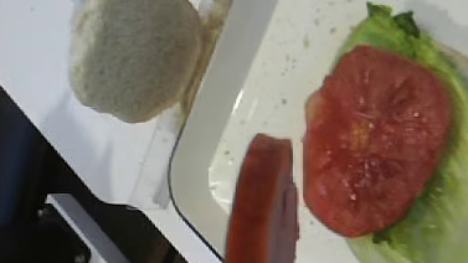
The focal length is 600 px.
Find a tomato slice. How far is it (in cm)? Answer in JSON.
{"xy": [379, 117], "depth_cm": 25.1}
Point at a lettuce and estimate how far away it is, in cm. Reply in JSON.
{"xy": [420, 254], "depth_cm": 25.6}
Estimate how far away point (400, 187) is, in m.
0.248
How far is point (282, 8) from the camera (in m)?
0.335
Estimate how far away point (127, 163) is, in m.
0.445
